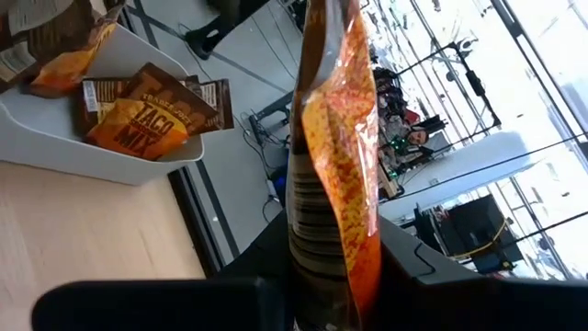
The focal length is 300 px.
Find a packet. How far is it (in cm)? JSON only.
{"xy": [160, 114], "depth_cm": 27.9}
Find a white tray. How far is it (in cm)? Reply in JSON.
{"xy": [41, 143], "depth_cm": 22.0}
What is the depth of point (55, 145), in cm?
22.6
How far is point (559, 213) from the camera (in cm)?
285.2
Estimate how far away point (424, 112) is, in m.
3.409
